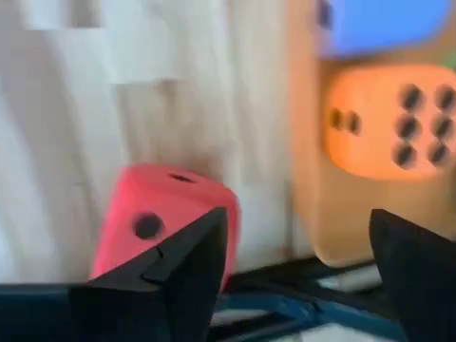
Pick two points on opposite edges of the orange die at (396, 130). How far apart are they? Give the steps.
Actual size ~ 7.6 cm
Endpoints: (396, 66), (396, 179)
Apparent size = 179 - 66 = 113 px
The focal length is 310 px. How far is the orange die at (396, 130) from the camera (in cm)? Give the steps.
Depth = focal length * actual size / apparent size = 310 * 7.6 / 113 = 20.8 cm
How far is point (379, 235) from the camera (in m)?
0.098
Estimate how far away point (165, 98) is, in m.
0.239
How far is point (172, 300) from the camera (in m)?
0.062
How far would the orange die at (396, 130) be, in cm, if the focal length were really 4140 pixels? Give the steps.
Depth = focal length * actual size / apparent size = 4140 * 7.6 / 113 = 278.4 cm
